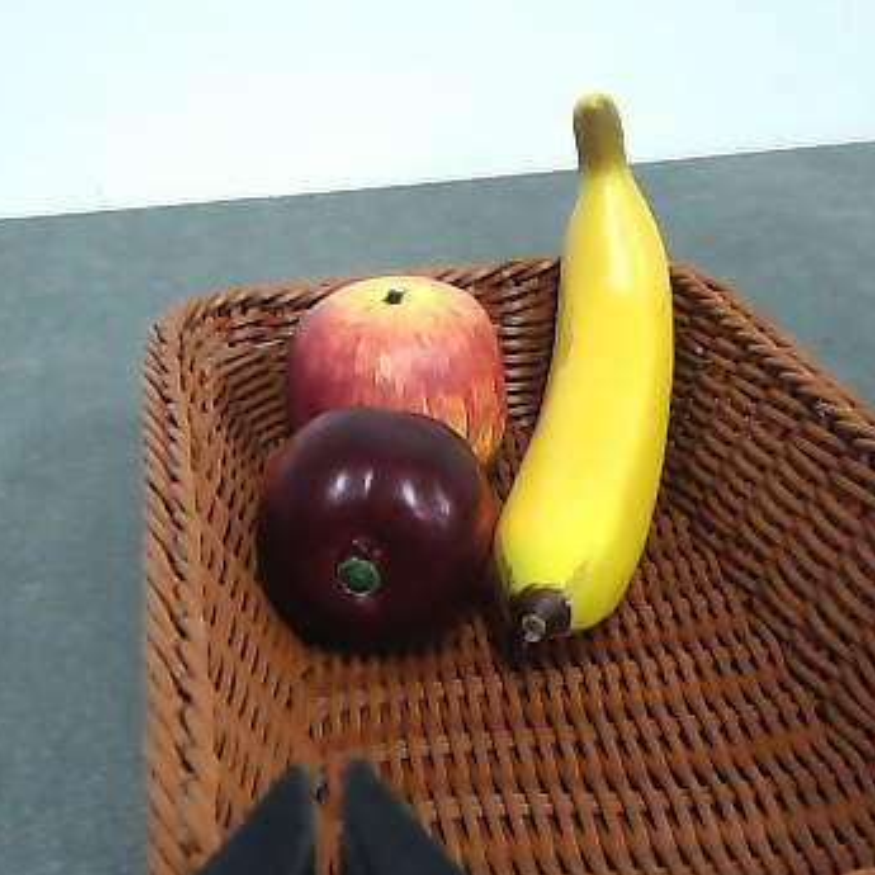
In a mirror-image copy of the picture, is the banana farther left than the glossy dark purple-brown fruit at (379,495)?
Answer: yes
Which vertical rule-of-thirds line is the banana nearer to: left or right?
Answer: right
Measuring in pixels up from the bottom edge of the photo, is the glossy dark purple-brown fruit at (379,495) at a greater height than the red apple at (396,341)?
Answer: no
